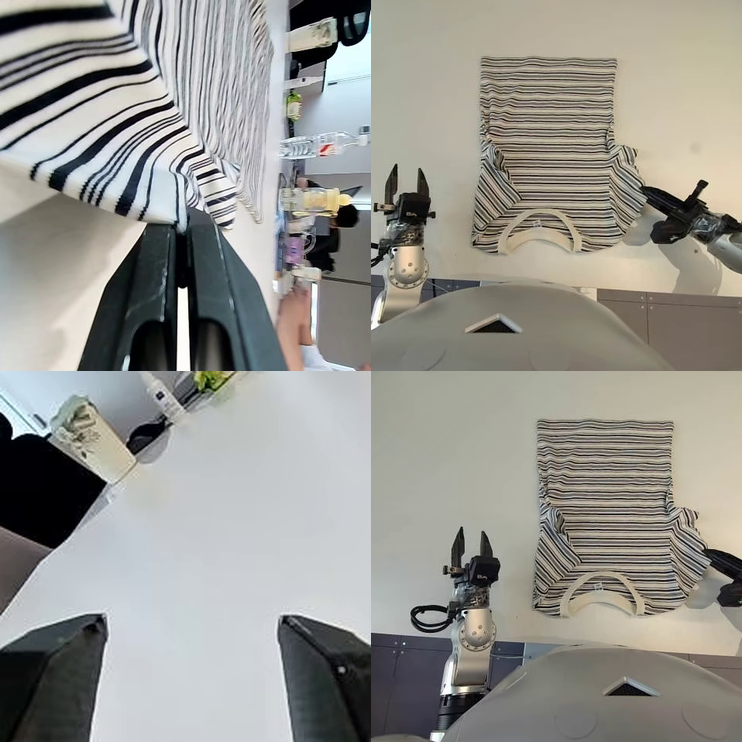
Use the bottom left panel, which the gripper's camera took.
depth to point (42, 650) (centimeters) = 7.2
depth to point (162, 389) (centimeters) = 94.5
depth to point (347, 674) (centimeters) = 6.6
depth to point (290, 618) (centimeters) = 9.8
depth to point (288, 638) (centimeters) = 9.5
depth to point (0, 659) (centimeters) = 7.1
